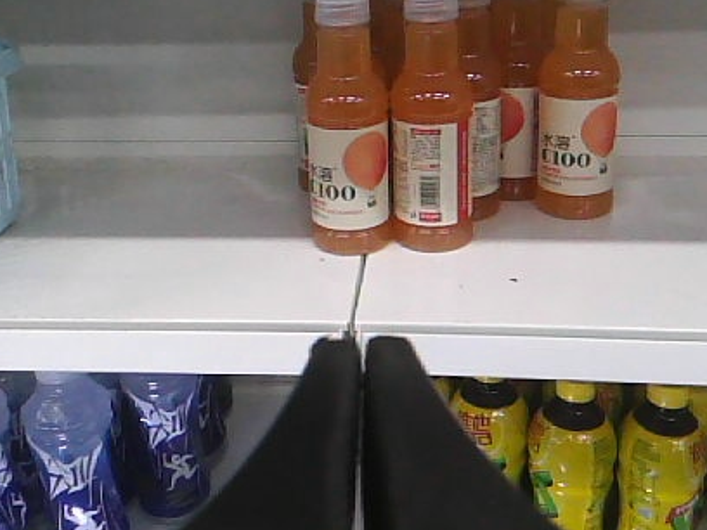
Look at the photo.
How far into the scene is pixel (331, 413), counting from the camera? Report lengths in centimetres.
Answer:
Looks like 9.5 centimetres.
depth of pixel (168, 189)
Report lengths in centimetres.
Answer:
Depth: 81.5 centimetres.
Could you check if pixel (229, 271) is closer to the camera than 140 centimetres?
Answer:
yes
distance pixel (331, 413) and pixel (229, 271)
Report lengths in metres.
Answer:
0.571 metres
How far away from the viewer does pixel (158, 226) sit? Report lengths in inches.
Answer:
I'd estimate 29.1 inches.
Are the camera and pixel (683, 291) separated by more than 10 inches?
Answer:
yes
